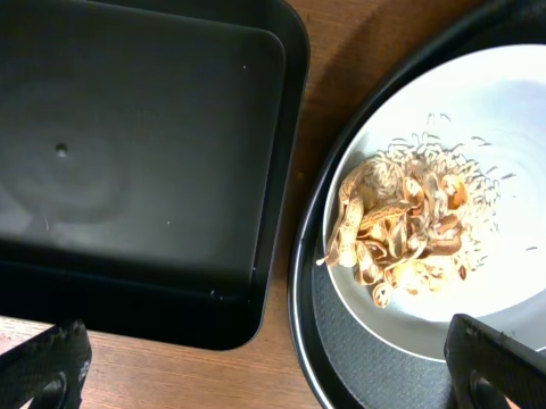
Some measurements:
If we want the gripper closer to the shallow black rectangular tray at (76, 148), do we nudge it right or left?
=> left
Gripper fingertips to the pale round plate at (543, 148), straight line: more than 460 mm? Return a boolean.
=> False
